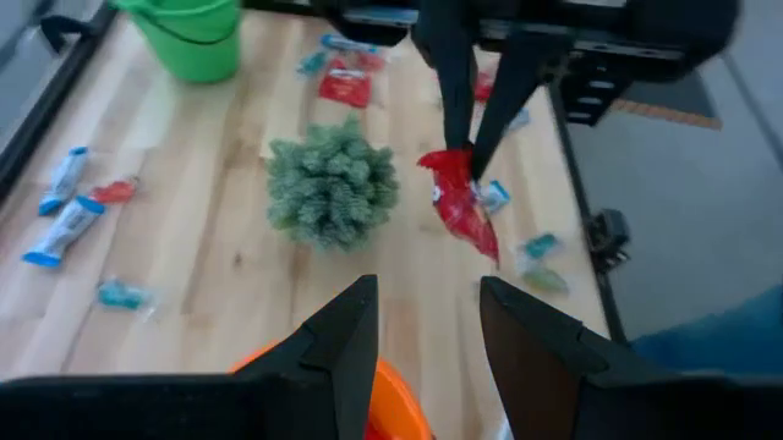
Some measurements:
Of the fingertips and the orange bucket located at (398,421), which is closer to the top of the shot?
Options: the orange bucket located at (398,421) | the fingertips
the fingertips
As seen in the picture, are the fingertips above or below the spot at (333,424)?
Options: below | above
above
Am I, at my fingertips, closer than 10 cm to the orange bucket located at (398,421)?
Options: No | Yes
No
